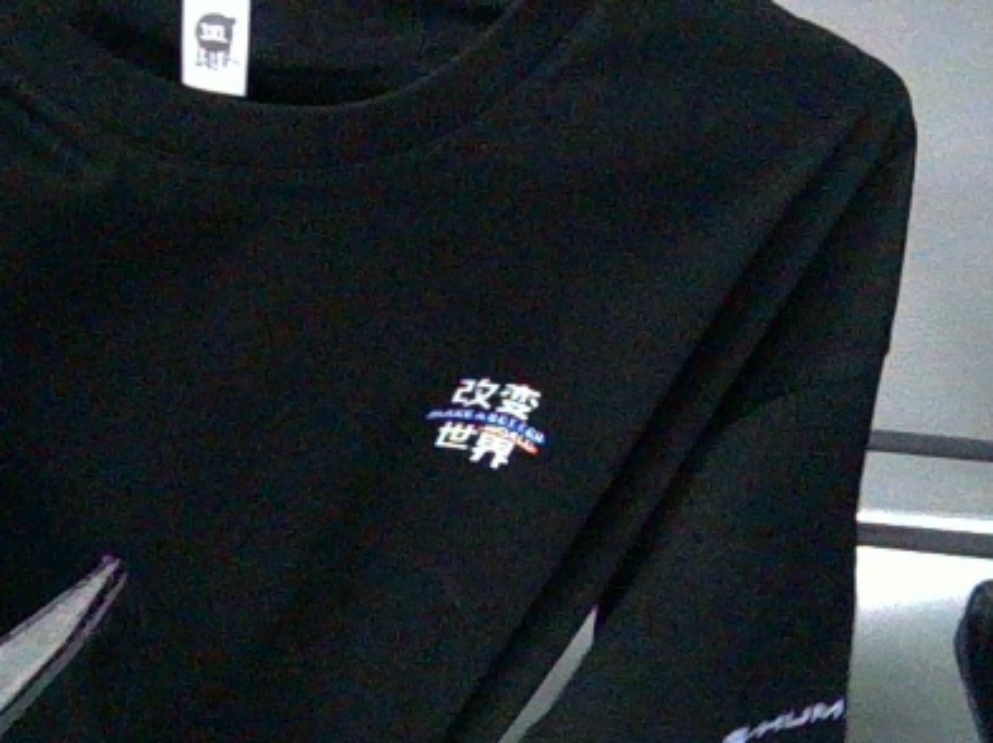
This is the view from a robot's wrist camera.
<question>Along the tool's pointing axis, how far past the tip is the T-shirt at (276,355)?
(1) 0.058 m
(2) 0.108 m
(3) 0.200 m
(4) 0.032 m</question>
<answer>3</answer>
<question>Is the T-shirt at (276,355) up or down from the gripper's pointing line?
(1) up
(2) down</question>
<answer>2</answer>
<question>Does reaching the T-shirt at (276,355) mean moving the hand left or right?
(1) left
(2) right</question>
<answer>1</answer>
